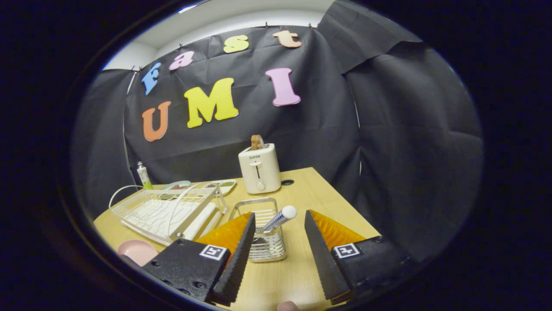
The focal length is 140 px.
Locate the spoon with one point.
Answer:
(279, 218)

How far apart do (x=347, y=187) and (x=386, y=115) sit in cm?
56.4

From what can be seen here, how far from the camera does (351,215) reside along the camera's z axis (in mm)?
248

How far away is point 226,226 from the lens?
0.346 feet

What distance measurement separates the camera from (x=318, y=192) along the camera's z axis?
394mm

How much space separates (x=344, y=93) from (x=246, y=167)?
75.3 cm

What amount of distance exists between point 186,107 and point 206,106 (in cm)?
15.5

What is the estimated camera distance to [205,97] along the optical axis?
0.685 m

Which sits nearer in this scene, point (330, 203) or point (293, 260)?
point (293, 260)

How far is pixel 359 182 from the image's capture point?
31.99 inches

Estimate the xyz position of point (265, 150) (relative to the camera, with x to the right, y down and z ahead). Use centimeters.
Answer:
(-4.5, -2.9, 42.7)

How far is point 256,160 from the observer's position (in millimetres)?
425

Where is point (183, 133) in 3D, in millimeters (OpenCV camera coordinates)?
(-604, -183, 703)

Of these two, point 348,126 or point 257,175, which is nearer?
point 257,175

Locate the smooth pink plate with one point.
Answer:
[137, 251]

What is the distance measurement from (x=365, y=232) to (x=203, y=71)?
1172 millimetres

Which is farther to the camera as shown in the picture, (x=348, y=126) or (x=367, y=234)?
(x=348, y=126)

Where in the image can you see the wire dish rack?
(166, 211)

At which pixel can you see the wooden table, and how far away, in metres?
(297, 185), 0.476 metres

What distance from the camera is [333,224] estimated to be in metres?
0.105

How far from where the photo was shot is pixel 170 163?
71.8 cm

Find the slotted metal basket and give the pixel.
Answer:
(263,242)
